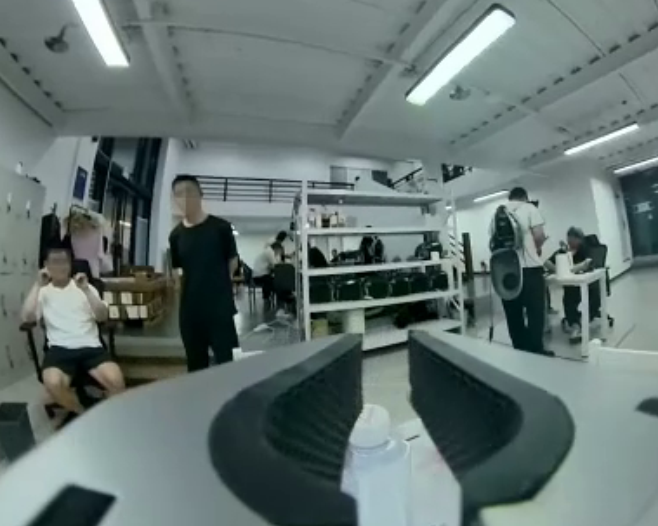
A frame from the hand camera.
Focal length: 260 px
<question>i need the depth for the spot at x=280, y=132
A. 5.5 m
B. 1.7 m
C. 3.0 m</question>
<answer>C</answer>
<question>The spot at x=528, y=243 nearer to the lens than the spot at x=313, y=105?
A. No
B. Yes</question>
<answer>B</answer>
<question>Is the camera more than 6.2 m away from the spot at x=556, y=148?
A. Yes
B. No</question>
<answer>B</answer>
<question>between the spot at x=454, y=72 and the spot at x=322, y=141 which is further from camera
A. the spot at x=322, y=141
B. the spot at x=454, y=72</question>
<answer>A</answer>
